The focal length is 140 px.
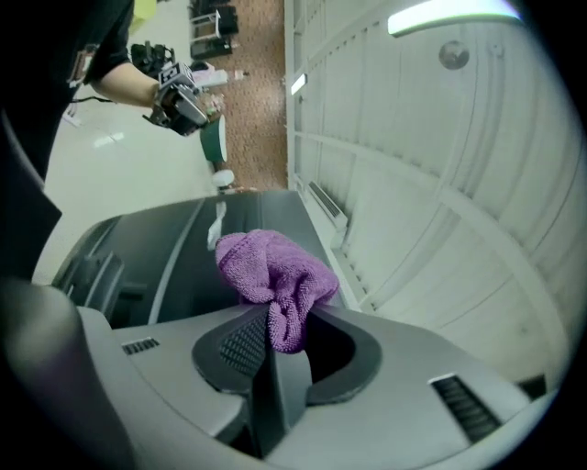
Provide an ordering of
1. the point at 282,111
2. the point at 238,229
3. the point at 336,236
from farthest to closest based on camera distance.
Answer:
the point at 282,111
the point at 336,236
the point at 238,229

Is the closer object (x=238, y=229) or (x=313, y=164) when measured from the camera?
(x=238, y=229)

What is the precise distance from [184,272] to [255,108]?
416.1cm

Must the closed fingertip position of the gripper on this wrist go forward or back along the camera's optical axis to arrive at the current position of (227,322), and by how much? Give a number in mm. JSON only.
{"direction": "back", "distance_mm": 37}

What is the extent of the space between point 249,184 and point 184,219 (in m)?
4.586

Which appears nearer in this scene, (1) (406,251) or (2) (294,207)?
(2) (294,207)

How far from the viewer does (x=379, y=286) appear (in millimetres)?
1509

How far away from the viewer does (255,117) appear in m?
2.854

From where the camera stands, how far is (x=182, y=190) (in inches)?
84.37

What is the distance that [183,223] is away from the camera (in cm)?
23.7

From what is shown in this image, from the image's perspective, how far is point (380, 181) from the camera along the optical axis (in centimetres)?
130.0

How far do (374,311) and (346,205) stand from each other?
5.333ft

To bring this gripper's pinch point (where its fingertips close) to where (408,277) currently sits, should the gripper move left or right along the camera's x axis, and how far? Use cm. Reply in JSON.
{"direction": "right", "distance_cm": 114.7}

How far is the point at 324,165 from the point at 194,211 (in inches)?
110.20

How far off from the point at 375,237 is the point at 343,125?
1.650 metres

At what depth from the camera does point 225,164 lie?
3.708 m

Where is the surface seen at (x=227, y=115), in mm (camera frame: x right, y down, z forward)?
(-1648, -3035, 2657)

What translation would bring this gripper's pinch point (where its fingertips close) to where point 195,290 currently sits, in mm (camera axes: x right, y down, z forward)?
(-115, 18, 41)

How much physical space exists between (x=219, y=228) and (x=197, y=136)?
3.944 m

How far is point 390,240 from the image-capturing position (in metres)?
1.296

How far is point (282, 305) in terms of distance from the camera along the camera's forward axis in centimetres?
9.2

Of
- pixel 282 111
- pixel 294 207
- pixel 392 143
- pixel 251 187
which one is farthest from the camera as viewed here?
pixel 251 187

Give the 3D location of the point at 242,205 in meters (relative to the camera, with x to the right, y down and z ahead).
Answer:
(-0.112, -0.067, 0.300)

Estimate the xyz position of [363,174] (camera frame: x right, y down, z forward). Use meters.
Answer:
(0.906, -0.753, 1.545)

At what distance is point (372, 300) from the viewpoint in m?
1.631

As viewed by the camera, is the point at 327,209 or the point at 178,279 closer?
the point at 178,279

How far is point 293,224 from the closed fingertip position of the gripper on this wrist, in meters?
0.183
